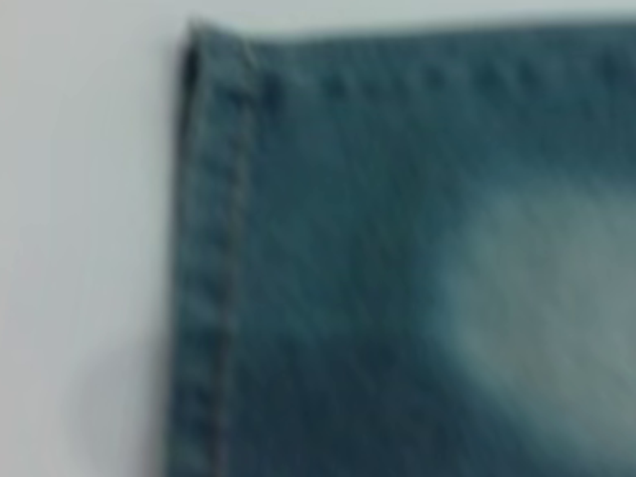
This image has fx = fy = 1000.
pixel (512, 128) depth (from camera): 33.5 cm
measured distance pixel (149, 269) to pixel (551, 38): 16.6 cm
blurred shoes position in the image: Not visible
